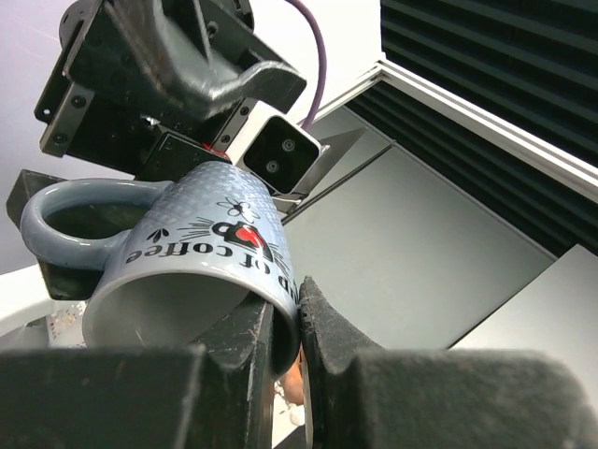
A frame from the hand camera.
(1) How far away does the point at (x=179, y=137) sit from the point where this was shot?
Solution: 7.8 in.
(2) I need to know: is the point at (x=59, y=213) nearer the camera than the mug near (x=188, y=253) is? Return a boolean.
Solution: False
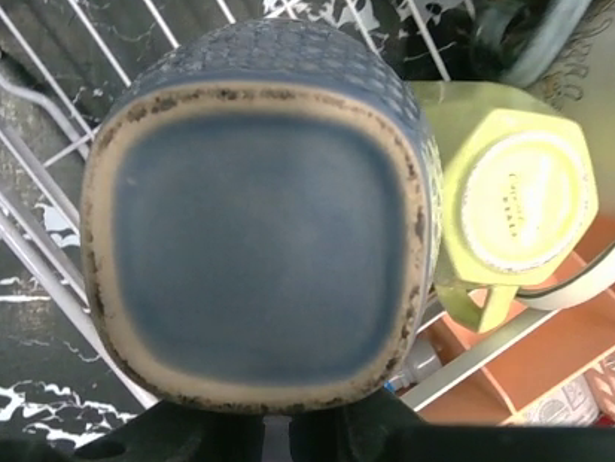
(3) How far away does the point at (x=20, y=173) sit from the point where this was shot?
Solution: 11.8 in.
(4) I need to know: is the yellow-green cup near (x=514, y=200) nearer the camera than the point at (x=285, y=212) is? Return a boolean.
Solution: False
